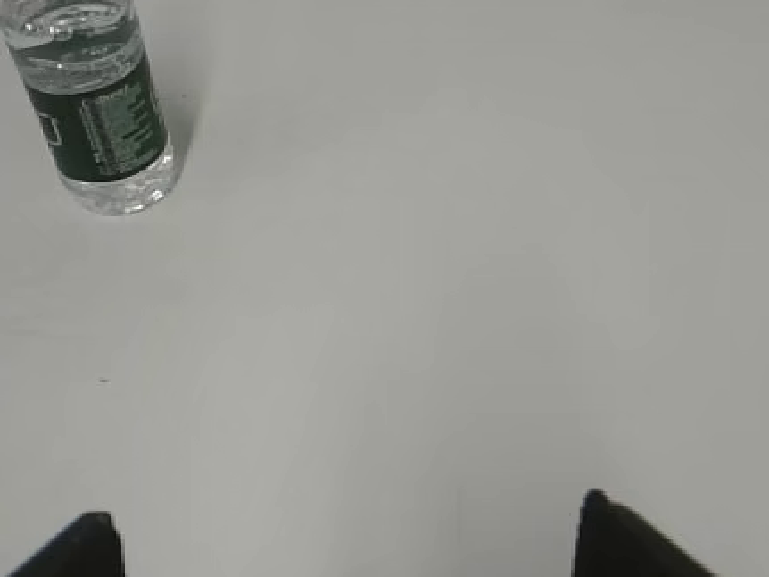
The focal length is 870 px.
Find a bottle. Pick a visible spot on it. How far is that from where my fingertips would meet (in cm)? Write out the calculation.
Where the fingertips would meet: pixel (348, 553), depth ≈ 12.1 cm
Bottle: pixel (91, 97), depth ≈ 40.7 cm
Ahead = object depth − fingertip depth = 40.7 − 12.1 = 28.6 cm
Right of the fingertips ≈ -12.2 cm
Down from the fingertips ≈ -15.1 cm
Total distance = √(ahead² + right² + down²) = √(28.6² + (-12.2)² + (-15.1)²) = 34.6 cm
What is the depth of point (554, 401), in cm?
39.6
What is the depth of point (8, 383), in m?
0.41
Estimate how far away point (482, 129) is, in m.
0.51
